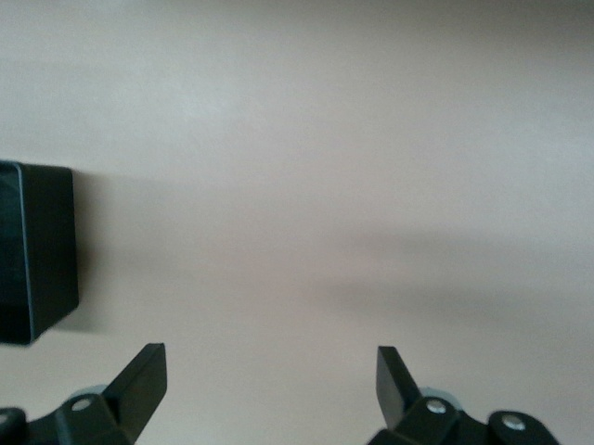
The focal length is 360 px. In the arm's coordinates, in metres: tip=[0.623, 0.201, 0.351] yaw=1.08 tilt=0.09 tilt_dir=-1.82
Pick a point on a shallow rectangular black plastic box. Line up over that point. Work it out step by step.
Shallow rectangular black plastic box: at (38, 241)
Where the gripper would land: (310, 231)
Error right in the picture ~ -0.352 m
Error up in the picture ~ -0.001 m
Picture right, in the arm's axes = (cos(yaw), sin(yaw)) = (cos(1.08), sin(1.08)) = (0.471, 0.882)
Picture up, in the arm's axes = (-sin(yaw), cos(yaw)) = (-0.882, 0.471)
Move = error right * picture right + error up * picture up = -0.352 * (0.471, 0.882) + (-0.001) * (-0.882, 0.471) = (-0.165, -0.311) m
Target = tip + move = (0.623, 0.201) + (-0.165, -0.311) = (0.458, -0.110) m
Distance to move = sqrt((-0.165)**2 + (-0.311)**2) = 0.352 m
Lined up to begin with (within 0.02 m)? 0.352 >= 0.02, so no
